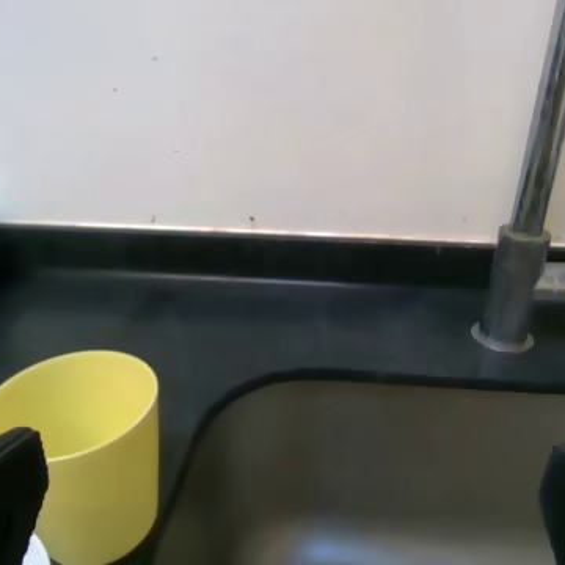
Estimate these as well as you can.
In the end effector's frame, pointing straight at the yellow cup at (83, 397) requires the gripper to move down.
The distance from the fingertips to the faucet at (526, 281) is 34 cm.
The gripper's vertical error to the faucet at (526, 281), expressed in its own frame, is 11 cm down.
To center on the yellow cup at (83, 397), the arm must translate left.
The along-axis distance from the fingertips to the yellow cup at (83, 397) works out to 13 cm.
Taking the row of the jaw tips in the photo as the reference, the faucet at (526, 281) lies above it.
